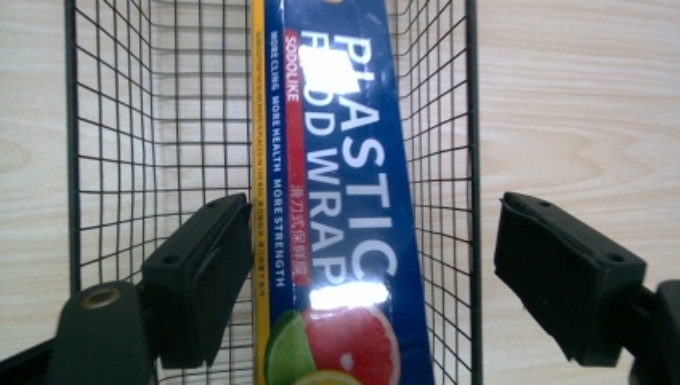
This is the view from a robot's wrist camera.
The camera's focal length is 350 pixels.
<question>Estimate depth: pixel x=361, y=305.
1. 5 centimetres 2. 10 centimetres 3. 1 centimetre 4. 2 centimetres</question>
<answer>2</answer>
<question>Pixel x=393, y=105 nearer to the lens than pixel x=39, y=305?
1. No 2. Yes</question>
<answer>2</answer>
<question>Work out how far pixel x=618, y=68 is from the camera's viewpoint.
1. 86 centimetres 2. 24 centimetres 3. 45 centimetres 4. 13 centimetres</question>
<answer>2</answer>
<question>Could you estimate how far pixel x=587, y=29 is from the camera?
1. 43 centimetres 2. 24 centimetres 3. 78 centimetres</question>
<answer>2</answer>
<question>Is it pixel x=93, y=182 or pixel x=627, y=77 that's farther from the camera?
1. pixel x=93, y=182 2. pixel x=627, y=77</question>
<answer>2</answer>
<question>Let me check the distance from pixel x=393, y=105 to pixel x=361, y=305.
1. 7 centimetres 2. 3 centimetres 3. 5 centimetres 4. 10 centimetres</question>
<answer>1</answer>
